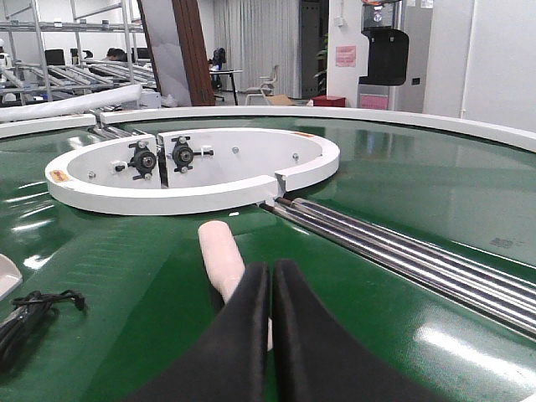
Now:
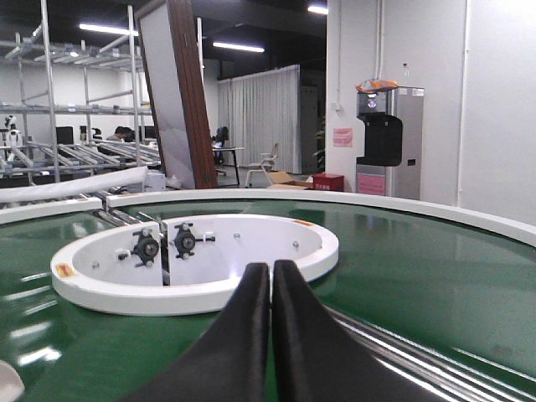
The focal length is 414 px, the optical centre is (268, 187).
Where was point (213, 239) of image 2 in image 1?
[212, 152]
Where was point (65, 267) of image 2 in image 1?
[60, 173]
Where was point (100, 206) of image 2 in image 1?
[95, 122]
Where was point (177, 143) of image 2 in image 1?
[172, 59]
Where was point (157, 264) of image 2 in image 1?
[156, 176]
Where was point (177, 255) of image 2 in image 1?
[176, 169]
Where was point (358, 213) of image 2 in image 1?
[359, 128]
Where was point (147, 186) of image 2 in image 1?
[142, 105]
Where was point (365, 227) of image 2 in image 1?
[366, 140]
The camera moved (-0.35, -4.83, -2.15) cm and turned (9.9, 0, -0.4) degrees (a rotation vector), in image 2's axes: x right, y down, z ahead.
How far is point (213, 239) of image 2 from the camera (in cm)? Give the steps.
In image 1: (212, 152)
Lens distortion: small
Corrected for the turn = (212, 152) rotated by (-9.9, 0, 0.4) degrees = (212, 223)
Disparity in y = 223 - 239 = -16 px
Pixels from centre = 223 - 187 = 36 px
Depth = (focal length * move down - pixels from centre * move ahead) / disparity = (414 * (-4.83) - 36 * (-2.15)) / (-16) = (-1999.62 - (-77.4)) / (-16) = -1922.22 / (-16) = 120.1 cm
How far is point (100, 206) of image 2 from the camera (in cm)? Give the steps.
In image 1: (95, 122)
Lens distortion: small
Corrected for the turn = (95, 122) rotated by (-9.9, 0, 0.4) degrees = (97, 193)
Disparity in y = 193 - 206 = -13 px
Pixels from centre = 193 - 187 = 6 px
Depth = (focal length * move down - pixels from centre * move ahead) / disparity = (414 * (-4.83) - 6 * (-2.15)) / (-13) = (-1999.62 - (-12.9)) / (-13) = -1986.72 / (-13) = 152.8 cm
